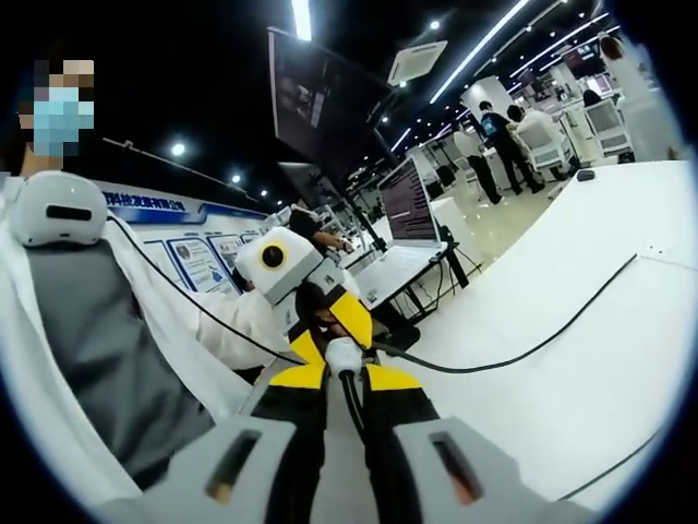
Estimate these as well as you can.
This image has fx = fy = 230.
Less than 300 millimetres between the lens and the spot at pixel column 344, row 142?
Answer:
no
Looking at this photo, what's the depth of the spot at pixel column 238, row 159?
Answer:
2959 millimetres
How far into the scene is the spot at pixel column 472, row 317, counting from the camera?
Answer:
477 millimetres
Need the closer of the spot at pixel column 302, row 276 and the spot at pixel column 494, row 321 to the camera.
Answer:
the spot at pixel column 302, row 276
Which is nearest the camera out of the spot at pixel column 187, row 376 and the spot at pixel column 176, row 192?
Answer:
the spot at pixel column 187, row 376
